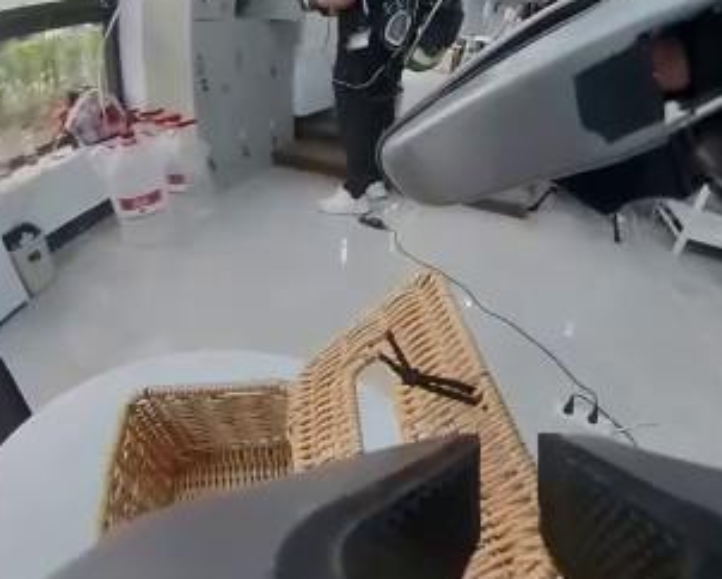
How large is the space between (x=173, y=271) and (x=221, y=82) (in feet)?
3.506

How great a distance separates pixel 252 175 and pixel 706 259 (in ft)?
10.305

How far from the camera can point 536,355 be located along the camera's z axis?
4.035 feet

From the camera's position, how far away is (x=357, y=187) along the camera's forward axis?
2.141m

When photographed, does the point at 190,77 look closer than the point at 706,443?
No

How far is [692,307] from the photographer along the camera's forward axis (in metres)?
1.302

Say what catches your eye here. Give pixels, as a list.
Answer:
- box [185, 443]
- lid [429, 357]

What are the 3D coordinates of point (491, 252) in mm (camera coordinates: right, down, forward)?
(662, -190, 1773)

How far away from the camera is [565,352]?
48.04 inches

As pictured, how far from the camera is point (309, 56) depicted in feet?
8.083

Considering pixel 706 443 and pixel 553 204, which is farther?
pixel 553 204

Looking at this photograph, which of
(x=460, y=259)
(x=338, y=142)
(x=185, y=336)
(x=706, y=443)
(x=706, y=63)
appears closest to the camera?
(x=706, y=63)

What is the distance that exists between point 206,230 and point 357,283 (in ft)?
2.978

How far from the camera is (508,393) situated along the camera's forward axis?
1.126 m

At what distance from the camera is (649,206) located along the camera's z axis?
209.8cm

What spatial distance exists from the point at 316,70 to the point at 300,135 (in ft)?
1.682

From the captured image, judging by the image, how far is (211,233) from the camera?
6.422 feet

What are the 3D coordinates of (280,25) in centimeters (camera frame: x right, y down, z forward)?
(-63.9, -165.7, 210.4)
